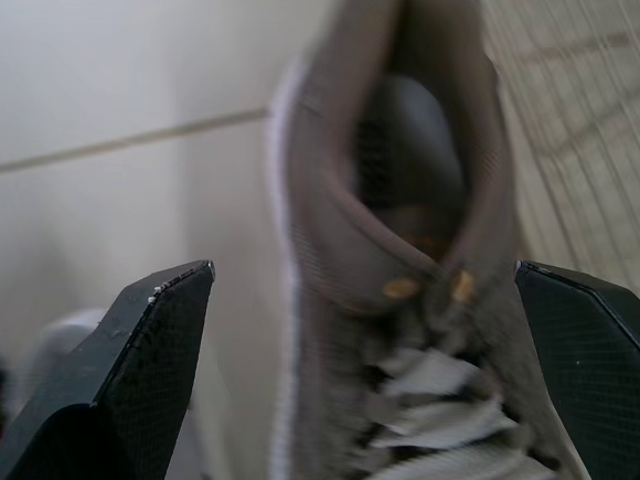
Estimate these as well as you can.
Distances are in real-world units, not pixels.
Operator: What's the straight distance from pixel (185, 319) over to pixel (151, 256)? No need to be exact.
Robot: Approx. 9 cm.
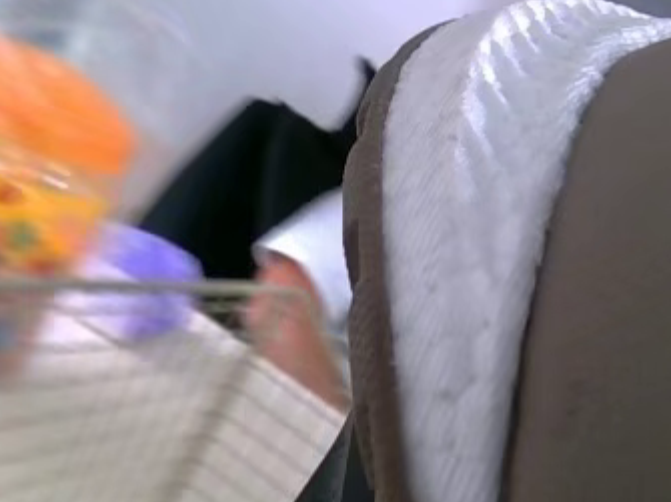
Operator: What's the straight distance from pixel (427, 237) over to pixel (565, 473)? No need to be exact.
Robot: Approx. 2 cm.
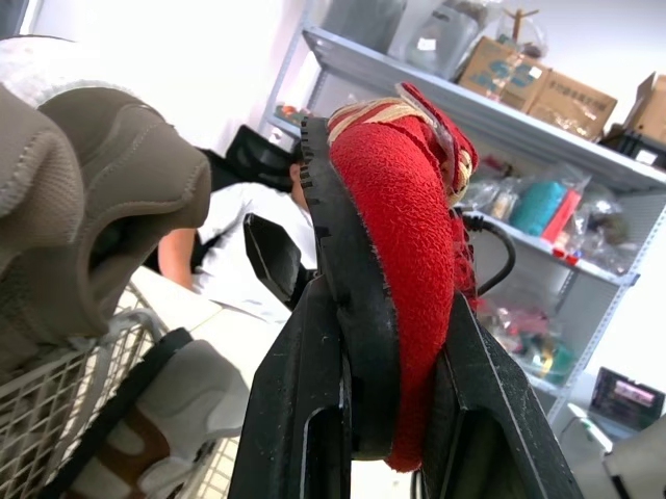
Operator: What's the straight distance from pixel (351, 190) over to pixel (415, 389)? No need to be exact.
Robot: Approx. 4 cm.
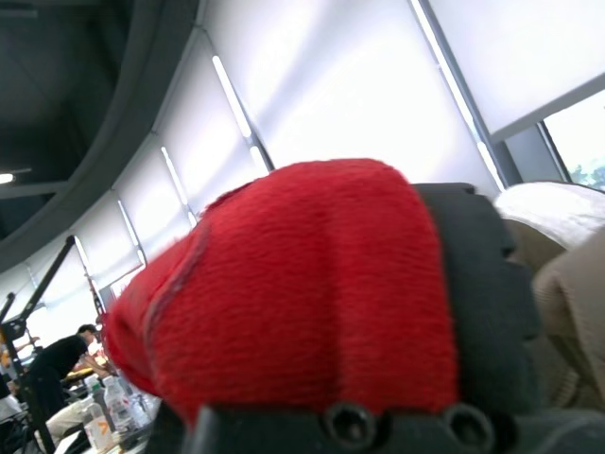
Operator: What's the straight distance from pixel (271, 26) over to pixel (520, 106)? No need to be exact.
Robot: Approx. 134 cm.
